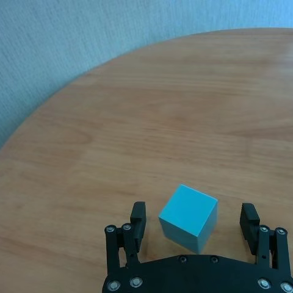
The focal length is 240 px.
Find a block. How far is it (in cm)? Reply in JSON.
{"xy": [188, 217], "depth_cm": 15.6}
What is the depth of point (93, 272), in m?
0.166
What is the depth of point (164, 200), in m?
0.204
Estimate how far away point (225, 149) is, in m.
0.239
